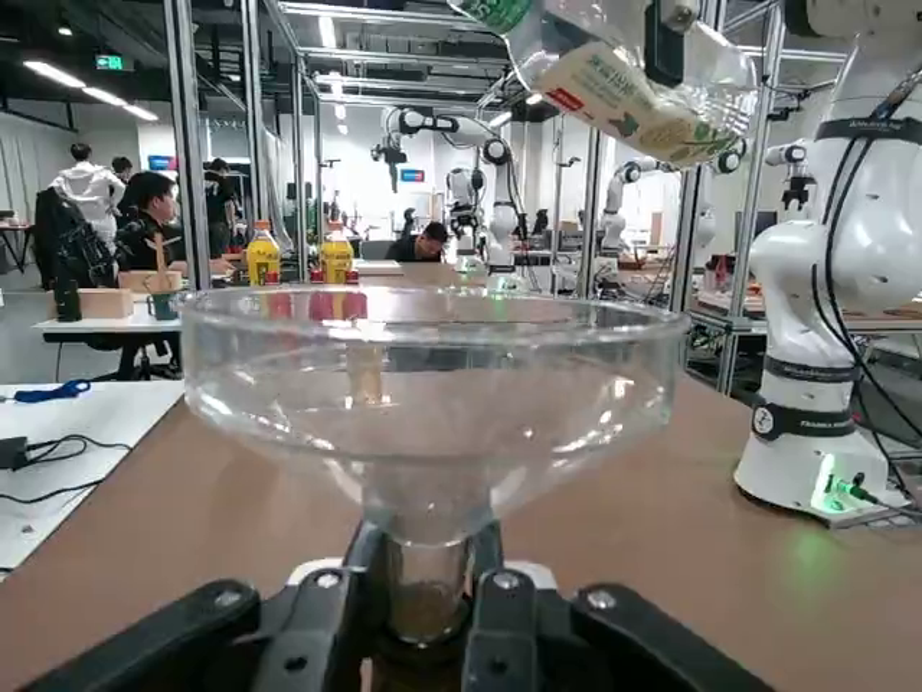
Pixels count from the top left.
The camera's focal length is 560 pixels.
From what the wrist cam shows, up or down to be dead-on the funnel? Up
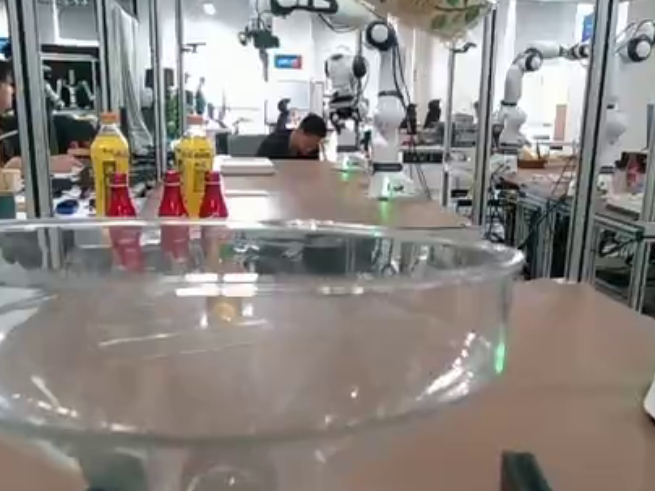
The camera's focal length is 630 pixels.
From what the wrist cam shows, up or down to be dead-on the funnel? Up
